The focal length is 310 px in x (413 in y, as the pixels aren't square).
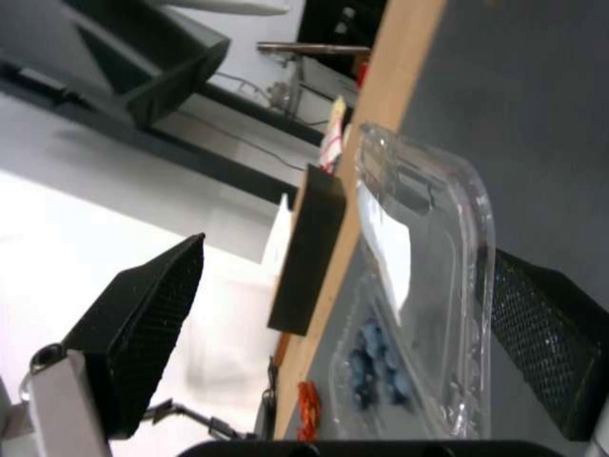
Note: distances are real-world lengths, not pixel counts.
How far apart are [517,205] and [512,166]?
0.02m

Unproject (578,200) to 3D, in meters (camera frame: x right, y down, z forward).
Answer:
(0.131, -0.011, 0.146)

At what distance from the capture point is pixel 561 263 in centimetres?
14.7

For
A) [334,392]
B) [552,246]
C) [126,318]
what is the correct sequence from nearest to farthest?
[126,318], [552,246], [334,392]

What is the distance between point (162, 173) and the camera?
2.626ft

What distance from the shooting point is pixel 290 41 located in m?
2.28

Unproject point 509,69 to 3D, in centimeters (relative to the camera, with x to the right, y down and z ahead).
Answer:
(14.1, -8.3, 21.0)

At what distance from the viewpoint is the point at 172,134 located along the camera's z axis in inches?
31.67

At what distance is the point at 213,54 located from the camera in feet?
3.50

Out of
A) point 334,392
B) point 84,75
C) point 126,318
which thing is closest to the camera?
point 126,318

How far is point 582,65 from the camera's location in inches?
6.23

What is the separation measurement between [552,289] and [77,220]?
31.50 inches

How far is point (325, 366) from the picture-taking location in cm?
44.5

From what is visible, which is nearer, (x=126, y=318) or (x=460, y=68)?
(x=126, y=318)

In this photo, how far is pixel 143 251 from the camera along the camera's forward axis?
687 mm

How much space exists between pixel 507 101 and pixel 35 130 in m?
0.95

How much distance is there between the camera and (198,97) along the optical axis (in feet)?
3.69

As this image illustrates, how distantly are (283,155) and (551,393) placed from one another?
3.384ft

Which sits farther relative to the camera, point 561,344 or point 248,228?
point 248,228

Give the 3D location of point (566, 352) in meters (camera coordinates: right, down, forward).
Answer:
(0.063, 0.022, 0.074)

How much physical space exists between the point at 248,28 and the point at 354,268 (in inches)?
87.85

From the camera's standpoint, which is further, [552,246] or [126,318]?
[552,246]

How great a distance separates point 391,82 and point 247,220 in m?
0.48
